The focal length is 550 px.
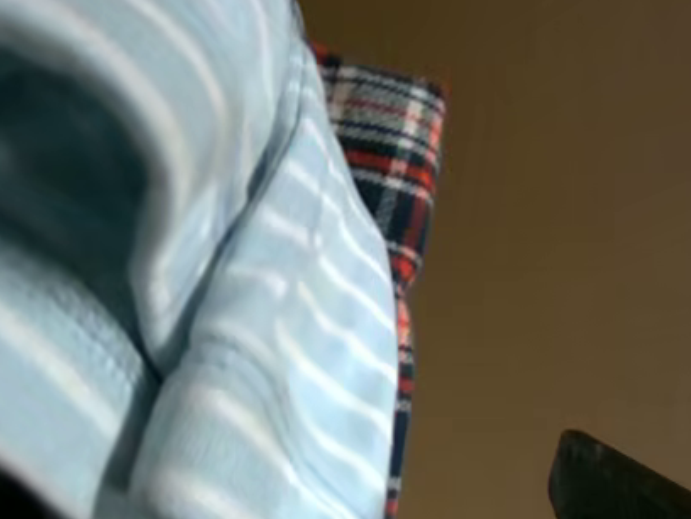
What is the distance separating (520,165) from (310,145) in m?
0.22

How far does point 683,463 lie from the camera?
14.02 inches

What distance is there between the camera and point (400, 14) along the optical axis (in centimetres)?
27.5

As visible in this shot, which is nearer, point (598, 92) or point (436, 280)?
point (598, 92)

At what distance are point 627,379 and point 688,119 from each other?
153mm

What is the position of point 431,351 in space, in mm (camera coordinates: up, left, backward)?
(-61, -55, -371)

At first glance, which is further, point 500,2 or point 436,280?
point 436,280

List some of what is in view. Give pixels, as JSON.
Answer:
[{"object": "striped garment", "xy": [258, 346]}]

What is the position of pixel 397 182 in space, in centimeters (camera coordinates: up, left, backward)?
(2.6, -1.7, -19.2)

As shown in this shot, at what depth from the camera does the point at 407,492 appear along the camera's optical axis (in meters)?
0.45

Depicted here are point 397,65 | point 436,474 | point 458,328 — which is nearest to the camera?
point 397,65

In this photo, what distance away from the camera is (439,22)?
0.27 m

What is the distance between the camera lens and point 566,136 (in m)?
0.28

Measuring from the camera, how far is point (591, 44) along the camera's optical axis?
0.26 meters

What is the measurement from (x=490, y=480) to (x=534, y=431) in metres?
0.06

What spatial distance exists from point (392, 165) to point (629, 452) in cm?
28.3

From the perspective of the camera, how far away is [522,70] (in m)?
0.27

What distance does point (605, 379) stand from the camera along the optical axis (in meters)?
0.34
